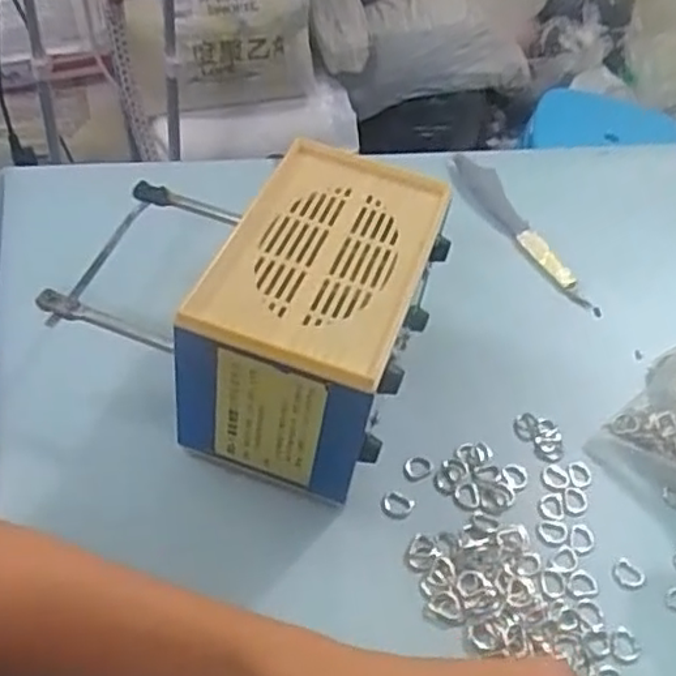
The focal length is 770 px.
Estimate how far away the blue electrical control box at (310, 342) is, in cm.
48.5
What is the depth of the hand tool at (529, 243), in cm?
66.6
